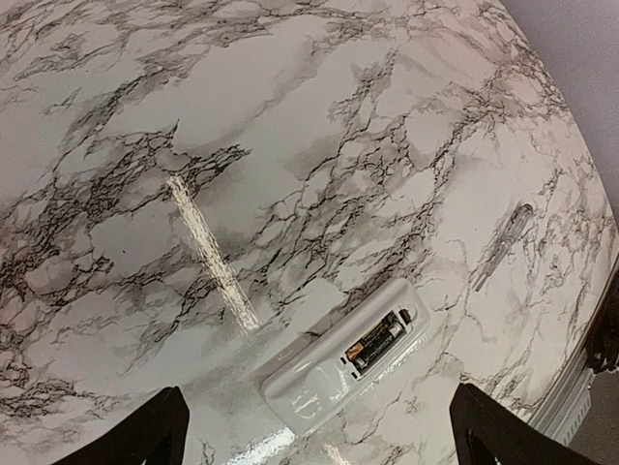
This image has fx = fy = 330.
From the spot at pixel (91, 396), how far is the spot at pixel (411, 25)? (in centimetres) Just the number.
45.9
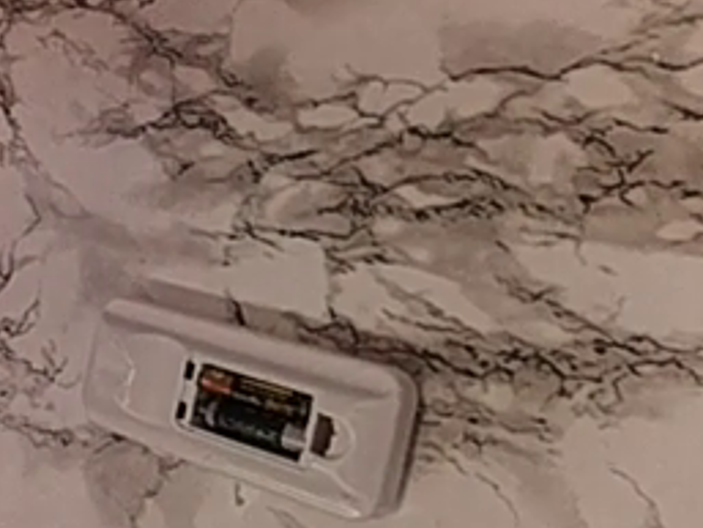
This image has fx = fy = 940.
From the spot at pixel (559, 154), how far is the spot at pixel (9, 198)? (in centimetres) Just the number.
25.1
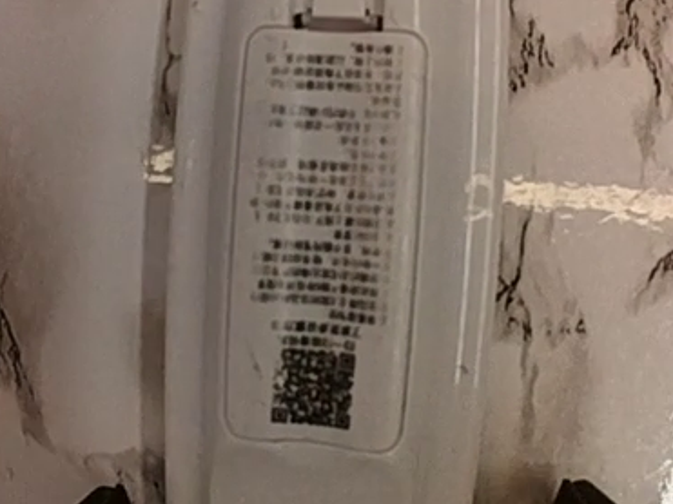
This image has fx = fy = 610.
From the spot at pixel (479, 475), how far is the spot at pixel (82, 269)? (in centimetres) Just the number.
8.1
